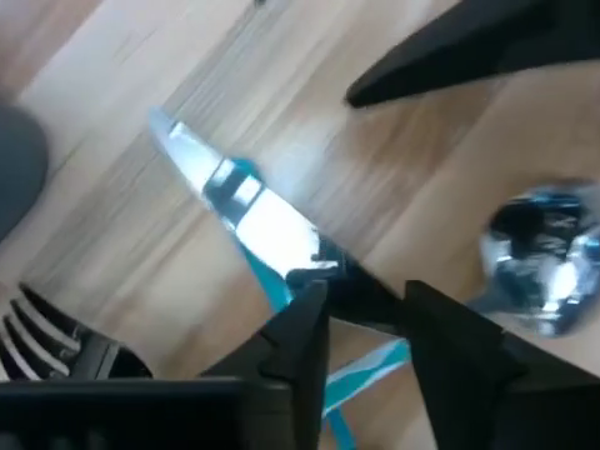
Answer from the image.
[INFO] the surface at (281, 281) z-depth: 13 cm.
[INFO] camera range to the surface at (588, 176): 12 cm.
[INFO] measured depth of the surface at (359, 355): 12 cm.
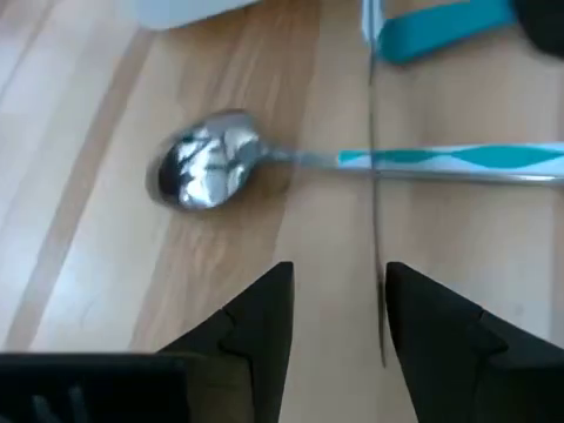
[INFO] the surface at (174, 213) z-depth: 16 cm.
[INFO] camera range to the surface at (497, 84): 13 cm.
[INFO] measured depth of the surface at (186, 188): 16 cm.
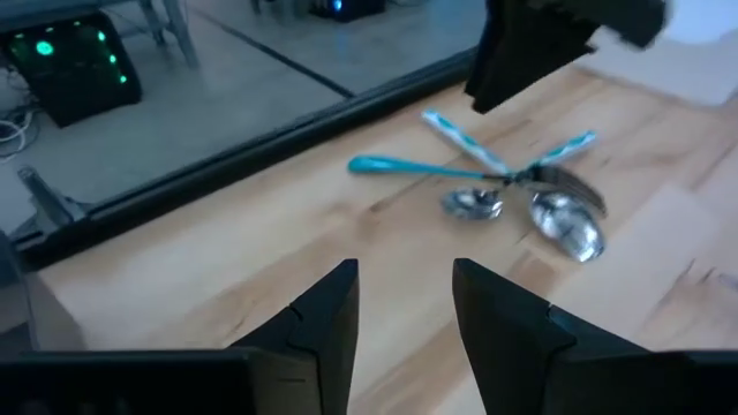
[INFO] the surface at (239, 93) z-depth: 223 cm.
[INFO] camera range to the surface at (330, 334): 7 cm.
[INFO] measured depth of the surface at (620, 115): 37 cm.
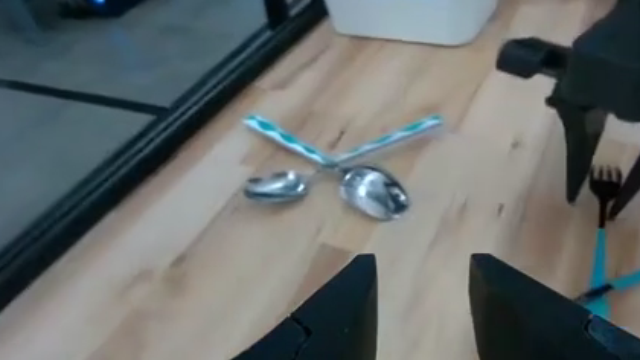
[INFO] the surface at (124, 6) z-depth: 326 cm.
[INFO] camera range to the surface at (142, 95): 239 cm.
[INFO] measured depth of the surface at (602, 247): 31 cm.
